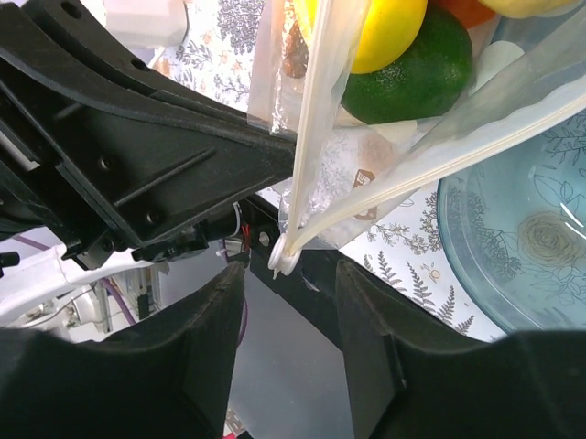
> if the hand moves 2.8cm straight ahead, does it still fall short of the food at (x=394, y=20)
yes
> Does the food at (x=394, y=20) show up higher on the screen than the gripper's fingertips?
yes
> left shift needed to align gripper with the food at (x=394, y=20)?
no
